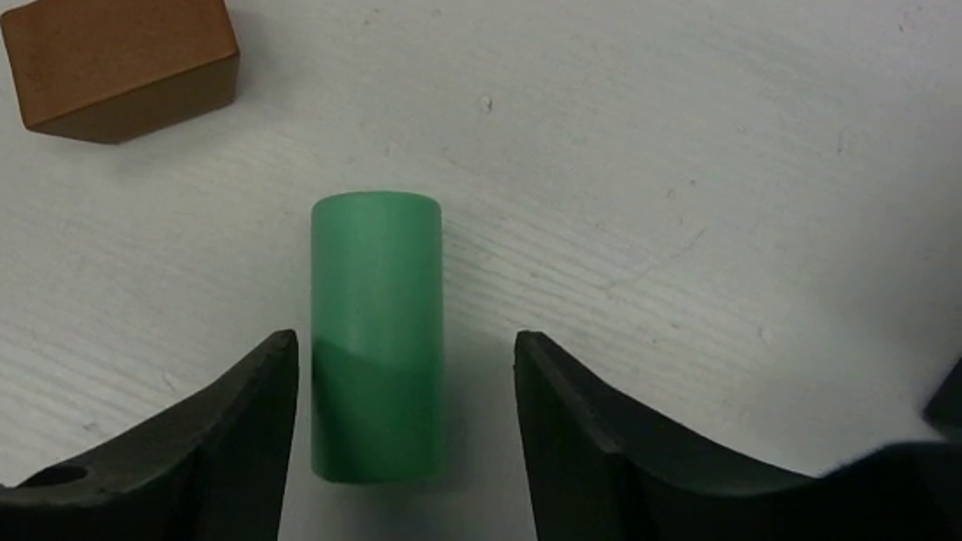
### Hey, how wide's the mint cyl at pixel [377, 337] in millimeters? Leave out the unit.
27

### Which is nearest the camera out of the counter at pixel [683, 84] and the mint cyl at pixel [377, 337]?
mint cyl

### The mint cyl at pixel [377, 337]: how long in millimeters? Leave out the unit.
58

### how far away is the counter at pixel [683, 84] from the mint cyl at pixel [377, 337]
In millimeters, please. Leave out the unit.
98

